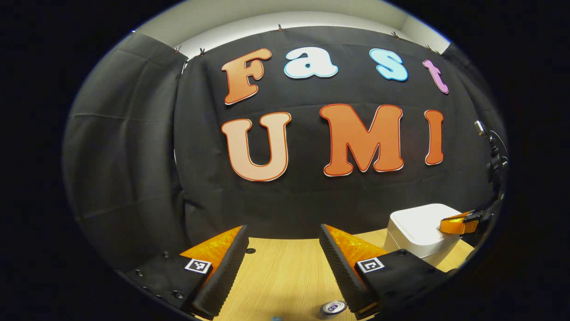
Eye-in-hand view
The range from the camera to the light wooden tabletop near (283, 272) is 38 centimeters.
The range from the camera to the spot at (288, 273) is 37 centimeters.
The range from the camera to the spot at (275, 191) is 58 centimeters.
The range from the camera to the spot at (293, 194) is 57 centimeters.
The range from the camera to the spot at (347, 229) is 55 centimeters.
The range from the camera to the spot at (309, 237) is 58 centimeters.
